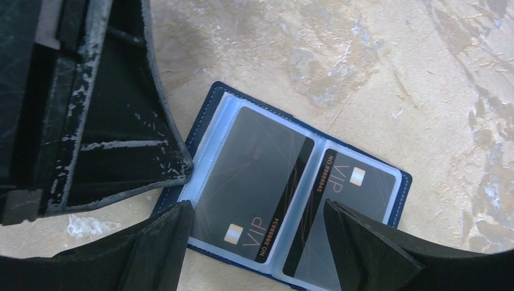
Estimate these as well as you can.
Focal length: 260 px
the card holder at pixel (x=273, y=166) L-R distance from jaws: Right 1 cm
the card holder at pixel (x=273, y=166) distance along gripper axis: 2 cm
